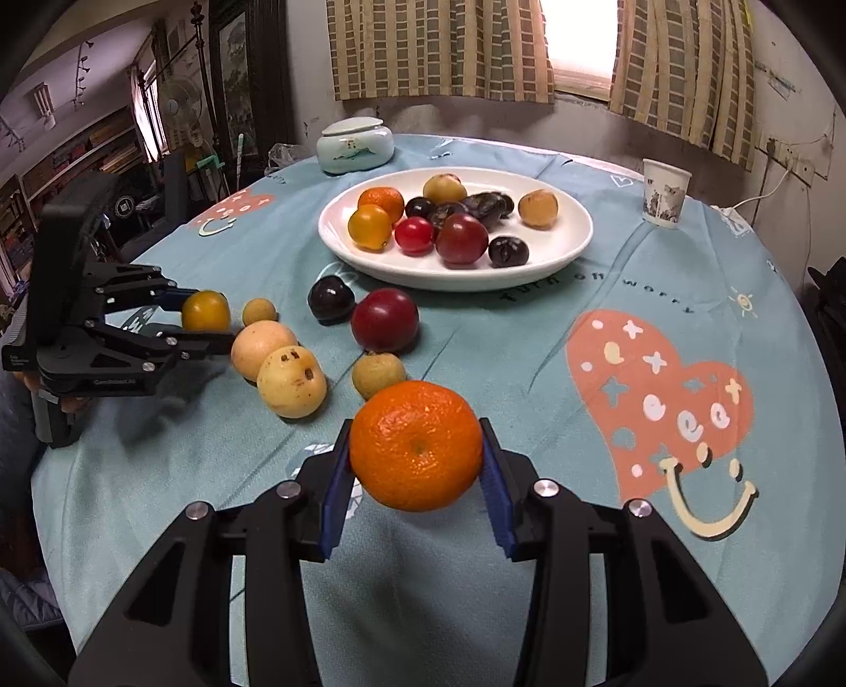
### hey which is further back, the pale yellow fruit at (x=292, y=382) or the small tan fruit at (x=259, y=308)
the small tan fruit

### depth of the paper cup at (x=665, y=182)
about 277 millimetres

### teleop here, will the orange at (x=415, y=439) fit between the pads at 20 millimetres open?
no

